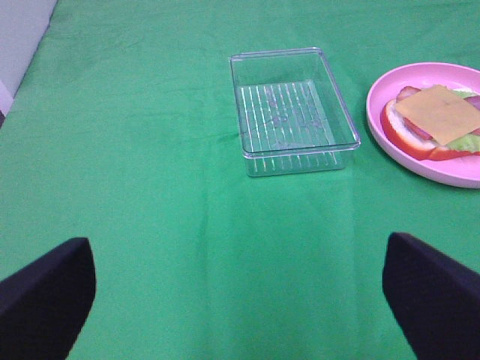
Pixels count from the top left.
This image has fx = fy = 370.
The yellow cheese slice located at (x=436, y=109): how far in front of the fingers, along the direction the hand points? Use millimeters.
Around 360 mm

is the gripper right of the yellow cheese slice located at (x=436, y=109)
Nope

